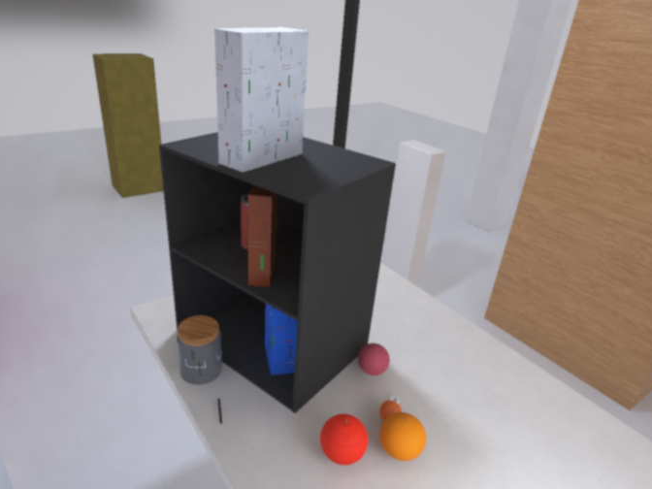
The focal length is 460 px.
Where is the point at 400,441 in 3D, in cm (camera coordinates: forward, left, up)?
(77.2, -12.2, -32.7)

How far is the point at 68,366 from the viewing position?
1.757m

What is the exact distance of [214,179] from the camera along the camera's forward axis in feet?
3.226

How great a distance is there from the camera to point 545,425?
0.906 metres

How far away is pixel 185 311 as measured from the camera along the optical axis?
3.448 ft

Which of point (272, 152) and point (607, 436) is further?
point (607, 436)

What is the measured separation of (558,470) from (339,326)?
0.451 meters

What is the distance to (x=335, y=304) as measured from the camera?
0.853 meters

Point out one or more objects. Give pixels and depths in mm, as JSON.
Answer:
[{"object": "ball", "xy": [389, 408], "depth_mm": 856}, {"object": "box", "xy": [261, 236], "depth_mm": 800}]

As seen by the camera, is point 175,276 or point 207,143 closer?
point 207,143

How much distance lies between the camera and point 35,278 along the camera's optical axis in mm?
2244

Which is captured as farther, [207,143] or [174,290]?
[174,290]

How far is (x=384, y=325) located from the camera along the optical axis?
44.82 inches

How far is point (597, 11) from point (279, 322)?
1528 mm

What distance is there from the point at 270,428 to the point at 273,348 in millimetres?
148

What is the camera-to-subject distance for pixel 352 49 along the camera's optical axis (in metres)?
2.321

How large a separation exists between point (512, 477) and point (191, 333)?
0.622 meters

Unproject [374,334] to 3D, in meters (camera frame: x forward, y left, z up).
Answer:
(1.106, -0.116, -0.213)
